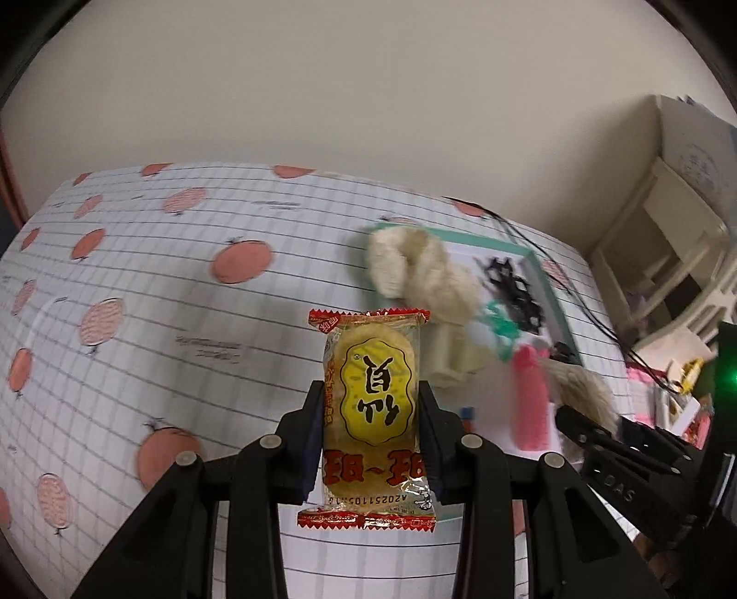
Question: Which is closer to where the photo was taken from, the desk seen at (137, 286) or the yellow snack packet seen at (371, 406)?
Answer: The yellow snack packet

Question: Which is closer to where the photo was taken from, pixel (548, 247) or the tray seen at (543, 287)?
Answer: The tray seen at (543, 287)

Question: Which is closer to where the photo was taken from, pixel (223, 407) or pixel (374, 555)?
Answer: Pixel (374, 555)

